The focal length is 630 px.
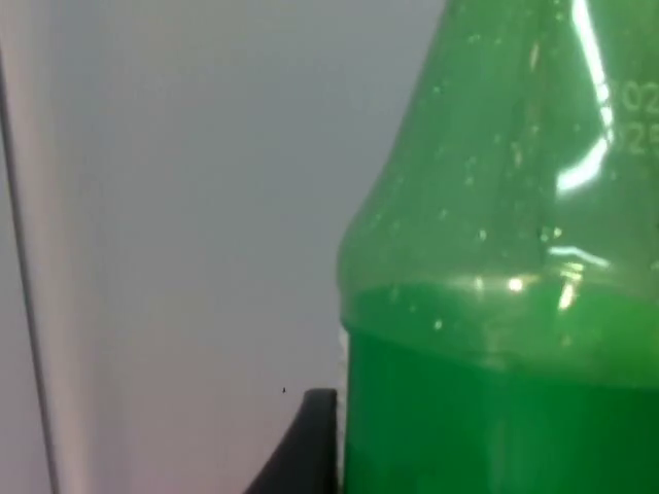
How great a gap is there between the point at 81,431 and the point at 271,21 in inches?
6.70

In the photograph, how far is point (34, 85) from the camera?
0.21m

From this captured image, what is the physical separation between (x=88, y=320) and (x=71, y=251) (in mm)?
26

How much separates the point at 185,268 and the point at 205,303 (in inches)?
0.72

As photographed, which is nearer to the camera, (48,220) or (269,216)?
(48,220)

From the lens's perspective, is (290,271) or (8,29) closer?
(8,29)

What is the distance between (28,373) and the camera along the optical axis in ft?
0.70

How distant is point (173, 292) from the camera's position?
25.3 centimetres

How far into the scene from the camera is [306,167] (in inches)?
11.03

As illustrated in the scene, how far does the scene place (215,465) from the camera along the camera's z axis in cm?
27.5

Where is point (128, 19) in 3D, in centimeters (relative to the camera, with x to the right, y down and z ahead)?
(-7.3, -8.5, 22.5)

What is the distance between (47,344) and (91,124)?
78 mm

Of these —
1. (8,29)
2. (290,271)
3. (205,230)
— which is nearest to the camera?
(8,29)

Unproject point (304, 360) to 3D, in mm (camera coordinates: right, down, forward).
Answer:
(-14, 50, 307)

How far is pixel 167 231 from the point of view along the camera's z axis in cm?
24.8

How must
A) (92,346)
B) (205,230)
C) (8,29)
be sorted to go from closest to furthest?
(8,29), (92,346), (205,230)

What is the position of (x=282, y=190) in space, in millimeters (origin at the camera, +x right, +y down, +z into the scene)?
(-23, -30, 280)

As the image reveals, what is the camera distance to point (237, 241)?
273 millimetres

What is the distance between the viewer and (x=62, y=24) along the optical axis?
211mm

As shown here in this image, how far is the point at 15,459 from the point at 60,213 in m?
0.08

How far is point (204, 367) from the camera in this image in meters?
0.27

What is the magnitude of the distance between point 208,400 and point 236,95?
12.8 centimetres

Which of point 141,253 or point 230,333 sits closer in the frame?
point 141,253
